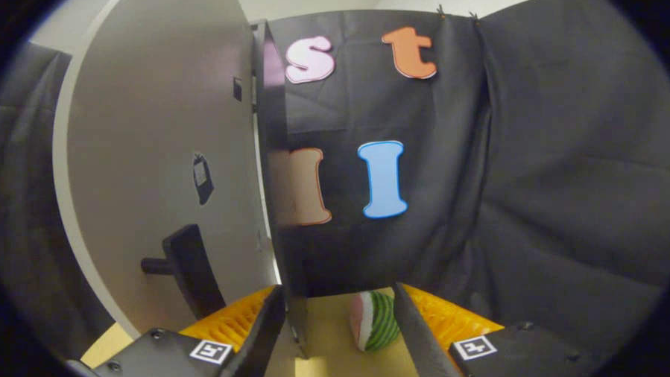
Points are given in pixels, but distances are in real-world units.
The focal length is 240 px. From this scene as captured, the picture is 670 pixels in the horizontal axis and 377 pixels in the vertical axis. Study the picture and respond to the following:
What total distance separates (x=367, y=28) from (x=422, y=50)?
0.785ft

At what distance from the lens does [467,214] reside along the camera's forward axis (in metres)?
0.893

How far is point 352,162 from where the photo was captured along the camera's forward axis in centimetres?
87.1

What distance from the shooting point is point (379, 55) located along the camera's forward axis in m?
0.783

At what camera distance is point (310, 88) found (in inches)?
32.27

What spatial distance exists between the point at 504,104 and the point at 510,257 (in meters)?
0.669

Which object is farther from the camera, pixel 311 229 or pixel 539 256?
pixel 311 229

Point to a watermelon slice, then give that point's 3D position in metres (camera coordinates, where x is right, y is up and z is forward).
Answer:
[375,320], at (0.115, -0.436, 0.603)

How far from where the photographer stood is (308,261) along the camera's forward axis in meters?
0.965

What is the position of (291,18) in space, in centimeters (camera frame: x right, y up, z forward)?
(-18.9, 81.6, 76.8)

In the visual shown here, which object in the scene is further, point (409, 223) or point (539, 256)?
point (409, 223)

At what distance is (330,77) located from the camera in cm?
81.0

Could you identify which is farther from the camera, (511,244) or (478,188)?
(478,188)

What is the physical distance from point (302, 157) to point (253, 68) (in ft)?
1.631

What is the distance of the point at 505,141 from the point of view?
72.8 centimetres

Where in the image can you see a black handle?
[188,272]

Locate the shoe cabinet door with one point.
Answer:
(159, 138)

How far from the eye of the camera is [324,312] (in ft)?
2.462

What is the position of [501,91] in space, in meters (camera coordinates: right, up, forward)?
(0.627, 0.431, 0.700)

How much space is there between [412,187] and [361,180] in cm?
19.5
